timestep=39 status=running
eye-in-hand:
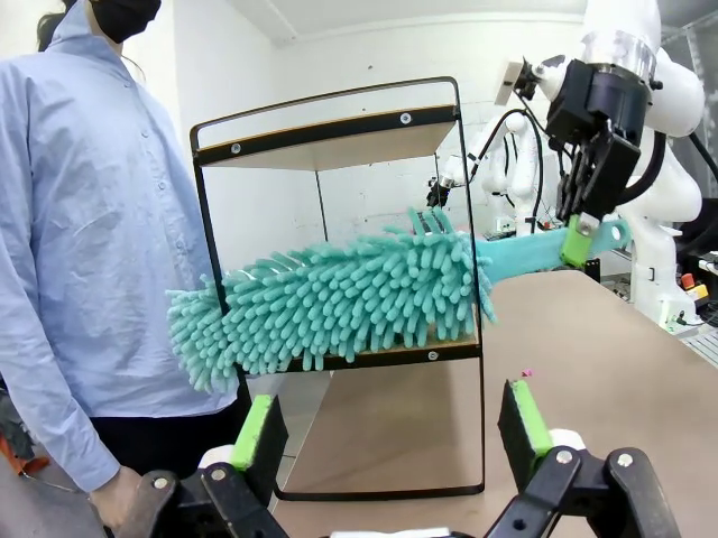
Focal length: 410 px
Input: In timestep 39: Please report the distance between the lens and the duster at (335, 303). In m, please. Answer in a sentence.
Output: Its depth is about 0.300 metres.
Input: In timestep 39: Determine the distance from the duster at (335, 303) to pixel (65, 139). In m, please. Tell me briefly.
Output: Best guess: 0.384 metres.
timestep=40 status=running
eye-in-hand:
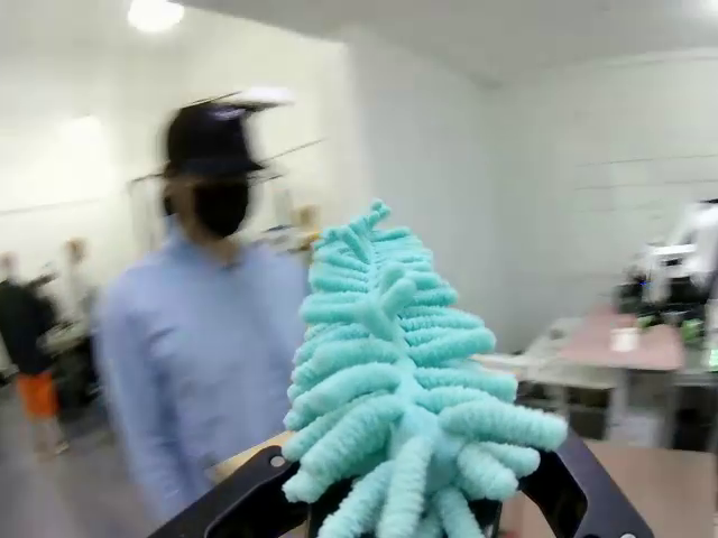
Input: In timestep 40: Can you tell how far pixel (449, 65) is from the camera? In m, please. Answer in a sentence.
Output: It's about 2.789 metres away.
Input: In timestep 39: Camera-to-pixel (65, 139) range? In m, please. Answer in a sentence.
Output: I'd estimate 0.373 metres.
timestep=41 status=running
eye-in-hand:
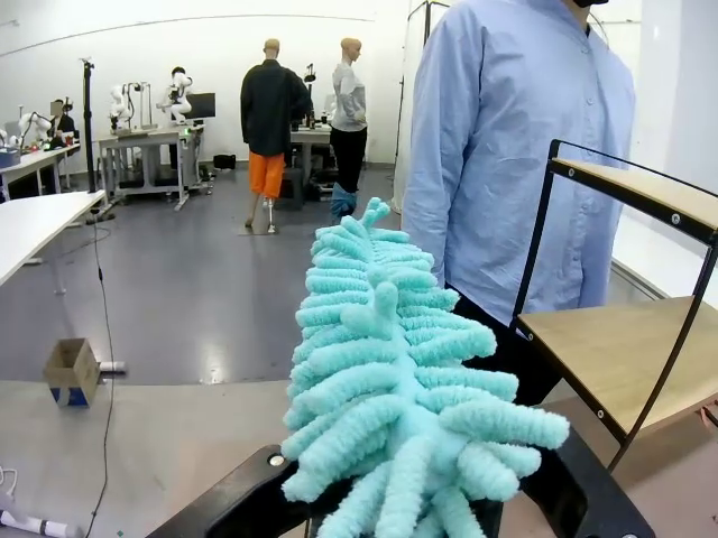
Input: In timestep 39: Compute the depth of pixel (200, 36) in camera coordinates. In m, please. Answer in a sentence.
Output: Pixel (200, 36) sits about 2.018 metres away.
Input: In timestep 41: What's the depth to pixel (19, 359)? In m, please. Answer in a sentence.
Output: I'd say 1.678 metres.
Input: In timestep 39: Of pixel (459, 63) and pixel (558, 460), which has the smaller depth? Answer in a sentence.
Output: Pixel (558, 460) is closer.
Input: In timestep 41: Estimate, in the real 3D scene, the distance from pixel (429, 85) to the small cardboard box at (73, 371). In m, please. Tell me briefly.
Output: About 1.729 metres.
